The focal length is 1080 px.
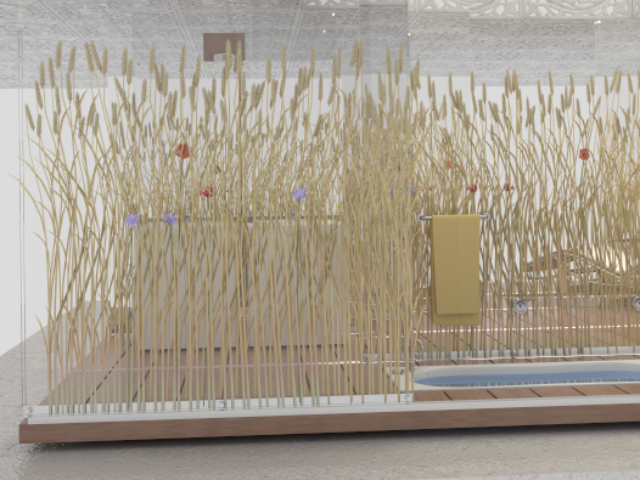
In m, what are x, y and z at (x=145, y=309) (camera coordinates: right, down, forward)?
(-0.80, 0.32, 5.02)

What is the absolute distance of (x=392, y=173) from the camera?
5069 millimetres

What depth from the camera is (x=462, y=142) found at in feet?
20.8

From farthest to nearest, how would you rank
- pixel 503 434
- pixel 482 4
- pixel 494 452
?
pixel 482 4 → pixel 503 434 → pixel 494 452

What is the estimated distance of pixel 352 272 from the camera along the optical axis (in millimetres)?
5077

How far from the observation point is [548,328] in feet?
21.1

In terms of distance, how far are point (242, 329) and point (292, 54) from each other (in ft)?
4.29

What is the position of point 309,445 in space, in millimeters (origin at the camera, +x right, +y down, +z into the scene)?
(-46, 951, 5080)

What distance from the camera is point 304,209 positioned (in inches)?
199

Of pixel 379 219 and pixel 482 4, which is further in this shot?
pixel 482 4

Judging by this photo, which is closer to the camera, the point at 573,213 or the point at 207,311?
the point at 207,311

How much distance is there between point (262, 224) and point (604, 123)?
97.3 inches

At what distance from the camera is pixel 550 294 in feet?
20.6

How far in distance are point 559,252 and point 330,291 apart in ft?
6.31

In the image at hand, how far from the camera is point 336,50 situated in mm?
5026

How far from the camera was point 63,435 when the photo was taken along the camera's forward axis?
16.6 feet

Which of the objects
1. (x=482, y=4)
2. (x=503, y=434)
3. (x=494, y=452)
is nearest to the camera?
(x=494, y=452)

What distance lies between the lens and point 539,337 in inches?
253

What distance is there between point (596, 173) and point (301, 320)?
232 cm

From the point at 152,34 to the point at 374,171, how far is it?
1209mm

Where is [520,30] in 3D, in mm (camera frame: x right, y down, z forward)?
(1192, -1246, 6331)

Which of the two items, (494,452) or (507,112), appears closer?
(494,452)

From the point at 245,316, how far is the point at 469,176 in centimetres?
193
